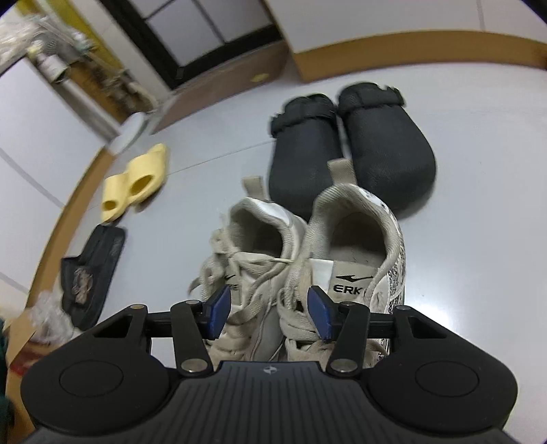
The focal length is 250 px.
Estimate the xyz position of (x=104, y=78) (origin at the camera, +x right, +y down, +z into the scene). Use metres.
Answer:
(-0.859, -0.793, 0.913)

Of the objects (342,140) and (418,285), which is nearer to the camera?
(418,285)

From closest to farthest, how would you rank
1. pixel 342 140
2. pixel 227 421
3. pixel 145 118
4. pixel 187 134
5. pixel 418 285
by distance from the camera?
pixel 227 421 < pixel 418 285 < pixel 342 140 < pixel 187 134 < pixel 145 118

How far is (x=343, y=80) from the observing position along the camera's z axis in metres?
0.50

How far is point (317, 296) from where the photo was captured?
4.48 inches

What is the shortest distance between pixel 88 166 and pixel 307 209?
1.03 meters

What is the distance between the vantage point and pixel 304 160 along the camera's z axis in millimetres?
307

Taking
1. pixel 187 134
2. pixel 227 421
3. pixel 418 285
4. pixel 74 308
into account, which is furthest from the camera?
pixel 187 134

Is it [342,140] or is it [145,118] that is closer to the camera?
[342,140]

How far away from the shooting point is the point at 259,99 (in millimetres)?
617

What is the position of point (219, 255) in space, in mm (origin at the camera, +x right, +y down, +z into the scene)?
(-48, 22, 231)

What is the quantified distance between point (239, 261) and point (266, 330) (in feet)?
0.20

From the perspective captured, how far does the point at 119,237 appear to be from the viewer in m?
0.53

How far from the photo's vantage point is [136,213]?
588 millimetres

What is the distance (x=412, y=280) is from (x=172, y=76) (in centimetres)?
131.9

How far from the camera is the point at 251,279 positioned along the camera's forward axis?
20.5cm

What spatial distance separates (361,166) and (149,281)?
15.85 inches

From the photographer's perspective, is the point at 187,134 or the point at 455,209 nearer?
the point at 455,209

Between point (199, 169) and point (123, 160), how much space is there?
23.77 inches

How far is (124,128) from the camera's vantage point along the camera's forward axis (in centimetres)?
105.4

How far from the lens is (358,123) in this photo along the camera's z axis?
0.30 metres

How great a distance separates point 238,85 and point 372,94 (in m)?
0.61

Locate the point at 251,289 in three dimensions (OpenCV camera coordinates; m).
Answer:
(-0.016, 0.044, 0.193)
